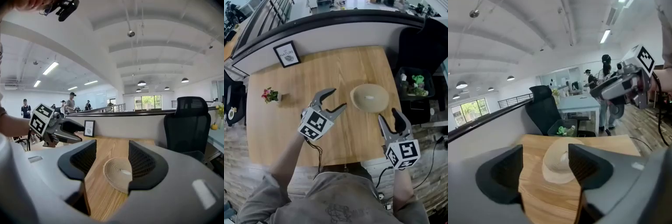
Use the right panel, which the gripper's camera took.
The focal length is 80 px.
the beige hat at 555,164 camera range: 0.29 m.
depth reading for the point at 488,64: 3.22 m.
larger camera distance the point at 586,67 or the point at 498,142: The point at 586,67.
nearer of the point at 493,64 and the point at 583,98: The point at 583,98.
